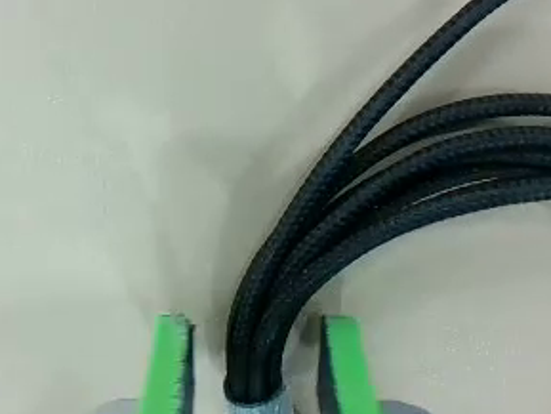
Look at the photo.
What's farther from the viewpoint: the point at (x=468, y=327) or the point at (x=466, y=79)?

point at (x=468, y=327)

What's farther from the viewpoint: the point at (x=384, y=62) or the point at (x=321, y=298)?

point at (x=321, y=298)

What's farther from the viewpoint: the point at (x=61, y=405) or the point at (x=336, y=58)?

point at (x=61, y=405)

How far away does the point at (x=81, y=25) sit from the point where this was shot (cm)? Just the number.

13.6

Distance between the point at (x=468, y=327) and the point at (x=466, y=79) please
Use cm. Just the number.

6.1

